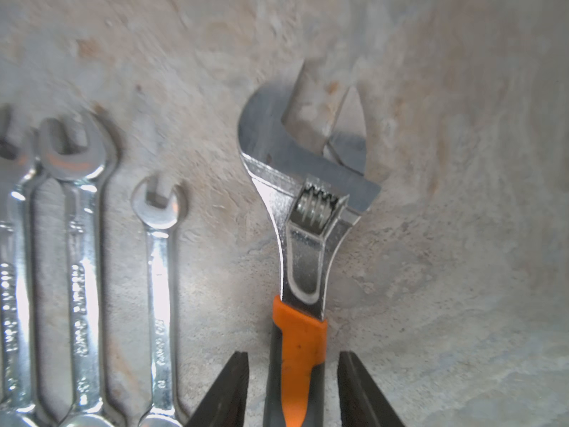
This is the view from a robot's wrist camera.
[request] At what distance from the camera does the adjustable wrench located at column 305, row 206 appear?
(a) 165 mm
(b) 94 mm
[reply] (b) 94 mm
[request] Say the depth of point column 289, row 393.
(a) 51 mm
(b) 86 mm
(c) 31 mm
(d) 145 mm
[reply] (b) 86 mm
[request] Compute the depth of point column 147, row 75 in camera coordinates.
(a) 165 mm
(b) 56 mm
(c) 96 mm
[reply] (c) 96 mm
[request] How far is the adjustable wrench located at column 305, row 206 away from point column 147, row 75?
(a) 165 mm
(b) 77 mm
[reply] (b) 77 mm
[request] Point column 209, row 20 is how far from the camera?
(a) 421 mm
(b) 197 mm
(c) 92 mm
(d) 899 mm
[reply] (c) 92 mm
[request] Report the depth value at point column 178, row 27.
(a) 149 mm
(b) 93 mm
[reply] (b) 93 mm
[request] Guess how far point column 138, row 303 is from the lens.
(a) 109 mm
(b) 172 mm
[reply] (a) 109 mm
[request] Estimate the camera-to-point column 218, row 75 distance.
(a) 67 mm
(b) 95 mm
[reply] (b) 95 mm
